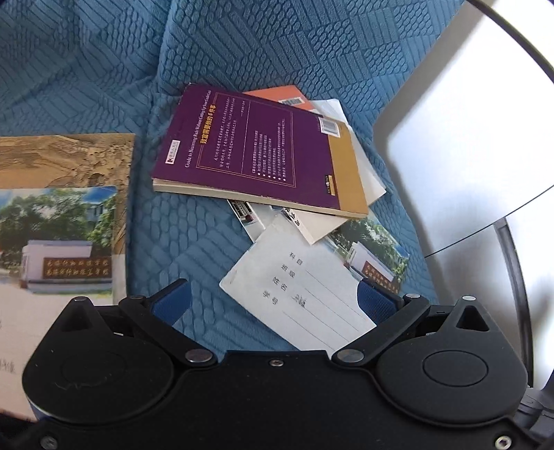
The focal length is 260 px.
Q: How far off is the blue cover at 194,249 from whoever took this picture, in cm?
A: 21.5
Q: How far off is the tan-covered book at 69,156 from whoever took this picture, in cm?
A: 19.0
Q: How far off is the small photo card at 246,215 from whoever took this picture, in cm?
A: 25.0
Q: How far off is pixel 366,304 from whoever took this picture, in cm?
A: 12.6
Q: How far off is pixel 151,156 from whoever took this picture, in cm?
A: 23.7
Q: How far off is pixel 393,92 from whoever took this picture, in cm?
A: 35.8
